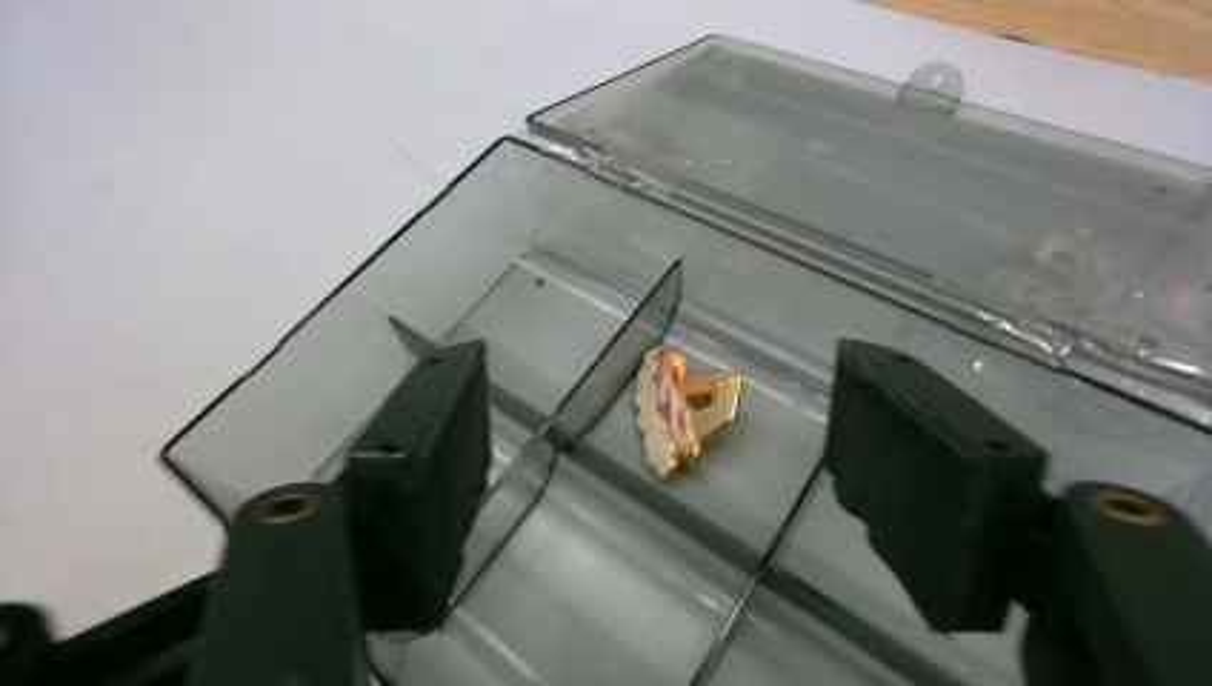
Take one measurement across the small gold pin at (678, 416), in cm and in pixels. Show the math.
Real span ~ 2.8 cm
Opposite edges: (655, 473), (695, 375)
Span in pixels = sqrt((695 - 655)**2 + (473 - 375)**2) = 106 px
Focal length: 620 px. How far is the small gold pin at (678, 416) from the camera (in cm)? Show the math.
Distance = focal length * real span / span in pixels = 620 * 2.8 / 106 = 16.4 cm
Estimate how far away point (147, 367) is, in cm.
21.2
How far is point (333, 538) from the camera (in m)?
0.062
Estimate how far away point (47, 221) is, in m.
0.263
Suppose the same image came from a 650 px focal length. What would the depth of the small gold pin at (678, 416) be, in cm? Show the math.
Distance = focal length * real span / span in pixels = 650 * 2.8 / 106 = 17.2 cm
